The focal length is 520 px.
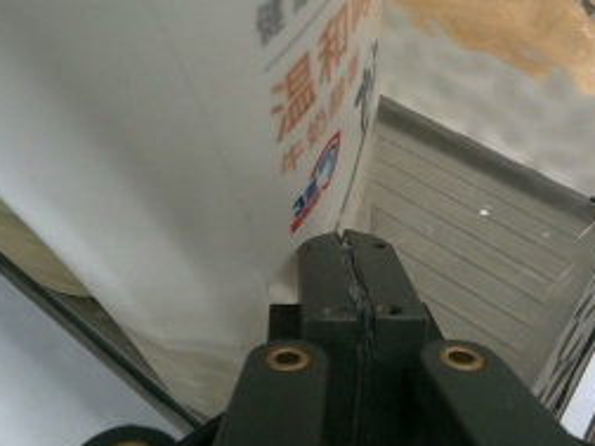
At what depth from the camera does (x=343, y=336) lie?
7.9 cm

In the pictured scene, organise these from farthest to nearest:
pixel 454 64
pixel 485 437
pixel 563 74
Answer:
pixel 454 64 → pixel 563 74 → pixel 485 437

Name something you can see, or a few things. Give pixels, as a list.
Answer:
- white bottle (152, 140)

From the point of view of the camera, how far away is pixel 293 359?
0.071 metres

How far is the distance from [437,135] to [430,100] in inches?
0.57

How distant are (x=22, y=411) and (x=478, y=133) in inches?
7.64

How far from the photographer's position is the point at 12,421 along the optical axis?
16.4cm

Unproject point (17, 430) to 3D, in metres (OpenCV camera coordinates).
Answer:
(-0.091, 0.067, 0.163)

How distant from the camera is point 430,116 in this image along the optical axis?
216 mm

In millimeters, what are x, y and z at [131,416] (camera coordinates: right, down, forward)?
(-54, 62, 162)

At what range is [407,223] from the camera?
19.4cm

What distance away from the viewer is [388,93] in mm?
222

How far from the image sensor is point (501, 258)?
18.4 centimetres

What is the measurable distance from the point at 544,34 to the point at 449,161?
0.193 ft

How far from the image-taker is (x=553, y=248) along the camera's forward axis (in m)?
0.184

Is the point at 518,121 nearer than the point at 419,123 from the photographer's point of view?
Yes

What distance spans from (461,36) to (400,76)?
3.6cm

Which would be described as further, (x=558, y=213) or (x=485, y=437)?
(x=558, y=213)
